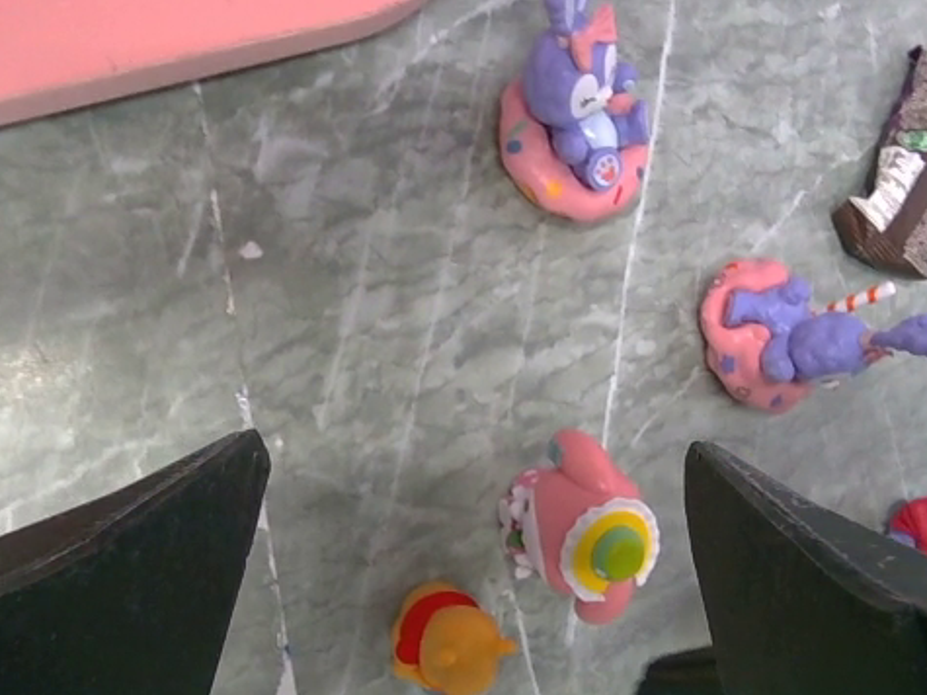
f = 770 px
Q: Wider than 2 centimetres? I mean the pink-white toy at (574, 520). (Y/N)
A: Y.
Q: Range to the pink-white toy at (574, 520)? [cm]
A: 22.1 centimetres.
